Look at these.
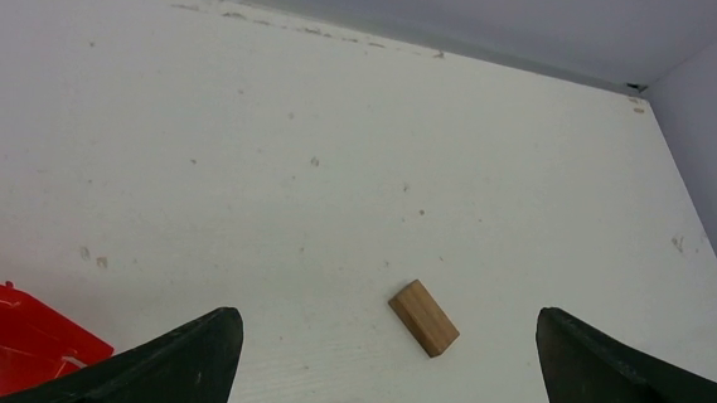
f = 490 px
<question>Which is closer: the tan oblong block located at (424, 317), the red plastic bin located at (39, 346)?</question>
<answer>The red plastic bin</answer>
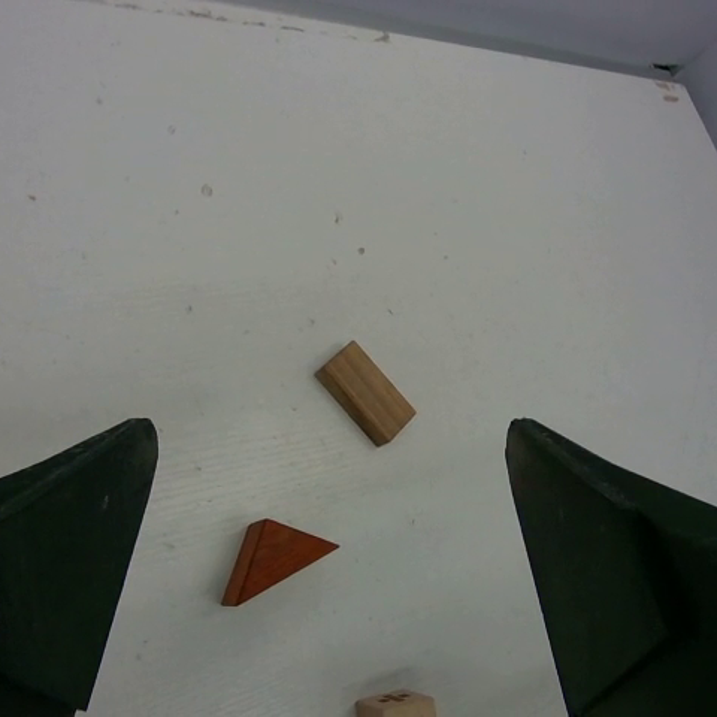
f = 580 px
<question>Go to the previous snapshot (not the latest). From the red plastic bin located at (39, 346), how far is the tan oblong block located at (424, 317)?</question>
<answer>Approximately 10 in</answer>
